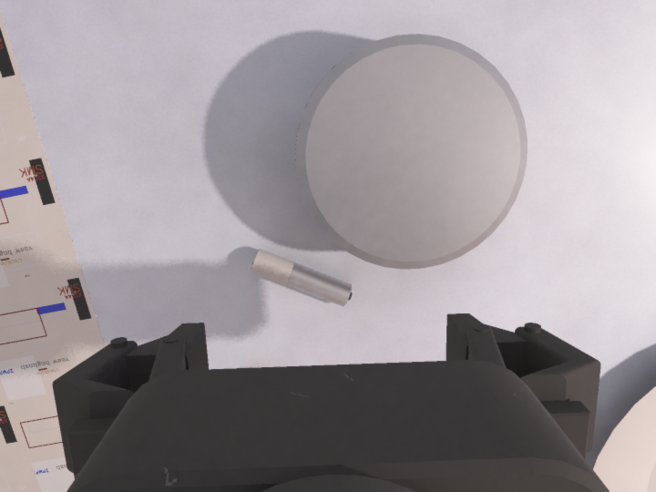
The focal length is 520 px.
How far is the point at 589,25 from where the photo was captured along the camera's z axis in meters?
0.208

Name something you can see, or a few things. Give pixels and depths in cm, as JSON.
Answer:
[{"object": "battery", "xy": [302, 278], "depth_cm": 22.1}, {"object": "can", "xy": [411, 151], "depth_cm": 18.5}]

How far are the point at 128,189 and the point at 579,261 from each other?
0.200 meters

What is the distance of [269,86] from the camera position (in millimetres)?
214

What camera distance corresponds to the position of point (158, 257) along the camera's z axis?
0.231m

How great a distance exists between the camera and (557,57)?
0.211 m

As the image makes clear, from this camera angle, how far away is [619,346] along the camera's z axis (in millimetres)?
238

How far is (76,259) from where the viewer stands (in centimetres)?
23.1

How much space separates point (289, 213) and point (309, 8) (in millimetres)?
84

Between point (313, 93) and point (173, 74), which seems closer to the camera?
point (313, 93)

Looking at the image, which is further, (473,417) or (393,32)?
(393,32)

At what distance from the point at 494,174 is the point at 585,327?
99 mm

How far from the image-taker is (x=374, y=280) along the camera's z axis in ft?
0.761

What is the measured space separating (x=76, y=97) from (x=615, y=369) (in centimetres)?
26.8

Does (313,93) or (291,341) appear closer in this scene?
(313,93)

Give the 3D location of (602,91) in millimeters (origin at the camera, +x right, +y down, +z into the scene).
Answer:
(113, -64, 213)

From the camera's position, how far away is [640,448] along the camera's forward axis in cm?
23.7

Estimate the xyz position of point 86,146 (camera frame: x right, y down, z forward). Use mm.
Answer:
(-103, -43, 220)
